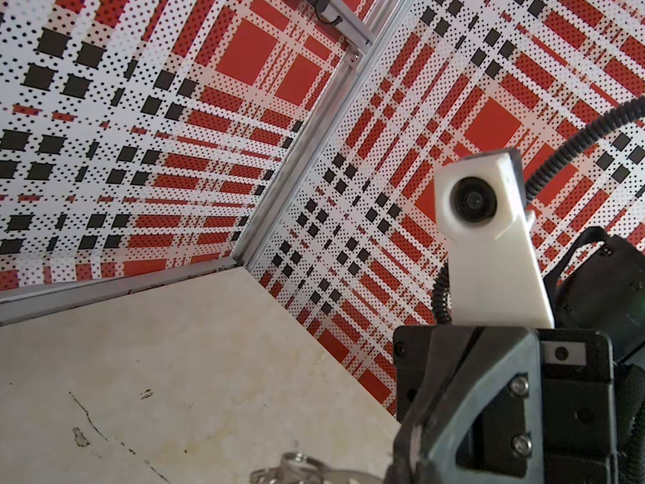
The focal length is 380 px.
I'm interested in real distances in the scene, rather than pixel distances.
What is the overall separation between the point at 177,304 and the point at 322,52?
1.396 feet

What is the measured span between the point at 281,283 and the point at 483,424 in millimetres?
713

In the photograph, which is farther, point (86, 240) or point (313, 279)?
point (313, 279)

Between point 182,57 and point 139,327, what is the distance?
1.049ft

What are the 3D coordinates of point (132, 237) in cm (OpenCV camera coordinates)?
(-26.7, -0.3, 64.5)

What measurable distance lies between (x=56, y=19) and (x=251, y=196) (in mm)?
397

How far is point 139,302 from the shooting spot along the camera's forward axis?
23.77 inches

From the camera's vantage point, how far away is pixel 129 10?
0.429 meters

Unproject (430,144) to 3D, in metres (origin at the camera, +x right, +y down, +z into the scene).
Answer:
(0.193, -0.160, 0.658)

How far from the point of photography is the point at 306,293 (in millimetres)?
814

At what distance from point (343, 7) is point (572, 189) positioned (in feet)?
1.400

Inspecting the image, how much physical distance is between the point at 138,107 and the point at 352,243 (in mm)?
386

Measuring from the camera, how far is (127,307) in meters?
0.586

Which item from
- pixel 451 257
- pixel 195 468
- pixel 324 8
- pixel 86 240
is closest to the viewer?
pixel 451 257

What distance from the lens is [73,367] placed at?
48.4 cm

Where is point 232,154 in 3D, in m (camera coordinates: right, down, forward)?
(-0.132, -0.128, 0.668)

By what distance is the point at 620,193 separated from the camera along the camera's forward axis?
515mm

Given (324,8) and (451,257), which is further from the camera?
(324,8)

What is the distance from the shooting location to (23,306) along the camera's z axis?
0.527 m

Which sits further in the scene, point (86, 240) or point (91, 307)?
point (86, 240)

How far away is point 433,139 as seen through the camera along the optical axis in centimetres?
65.5

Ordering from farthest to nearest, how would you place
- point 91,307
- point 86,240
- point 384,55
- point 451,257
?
point 384,55 → point 86,240 → point 91,307 → point 451,257

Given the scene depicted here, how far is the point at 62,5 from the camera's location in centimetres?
39.8
